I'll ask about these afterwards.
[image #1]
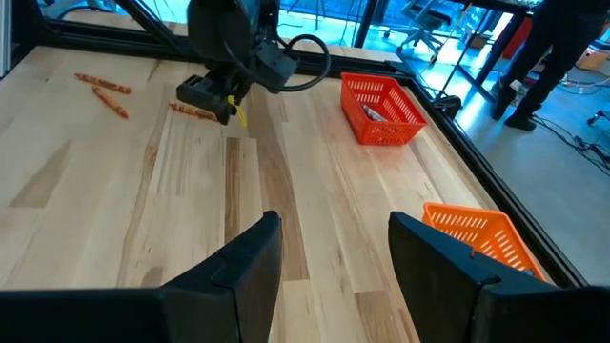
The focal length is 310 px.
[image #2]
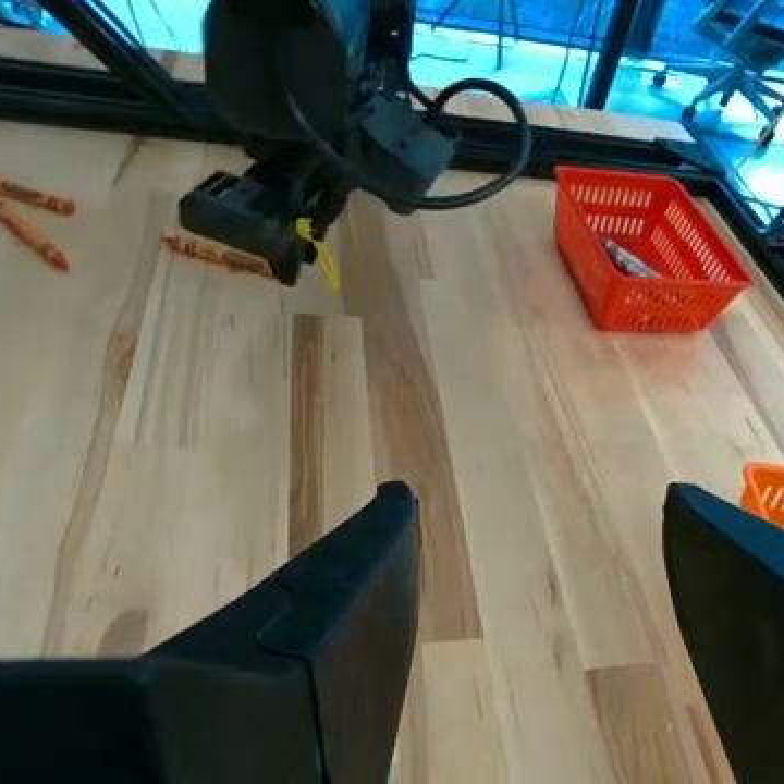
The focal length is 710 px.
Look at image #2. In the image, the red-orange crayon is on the left.
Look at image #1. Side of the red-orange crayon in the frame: left.
